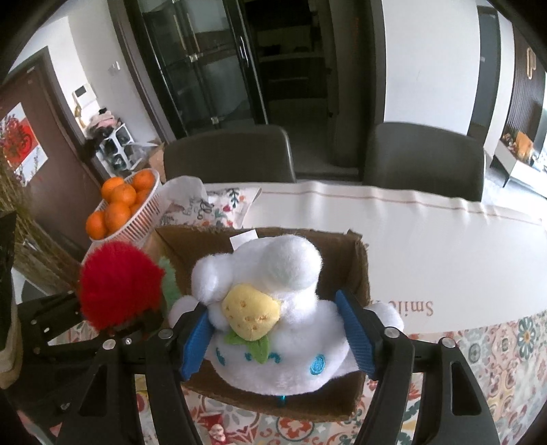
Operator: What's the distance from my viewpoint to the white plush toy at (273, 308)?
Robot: 8.2 cm.
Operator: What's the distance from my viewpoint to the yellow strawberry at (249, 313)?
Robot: 8.1 cm.
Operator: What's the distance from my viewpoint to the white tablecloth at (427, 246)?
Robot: 30.7 cm.
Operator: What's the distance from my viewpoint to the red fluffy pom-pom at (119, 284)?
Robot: 10.6 cm.
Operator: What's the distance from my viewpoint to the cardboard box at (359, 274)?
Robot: 16.6 cm.
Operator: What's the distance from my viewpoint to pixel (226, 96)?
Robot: 114.6 cm.
